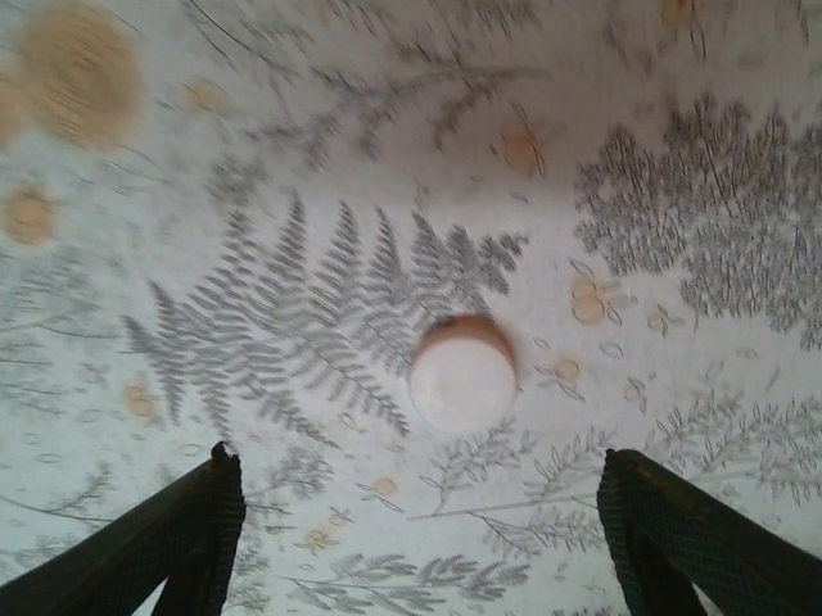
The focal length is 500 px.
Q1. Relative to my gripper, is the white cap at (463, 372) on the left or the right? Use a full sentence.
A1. To line up with the white cap at (463, 372), the gripper must shift right.

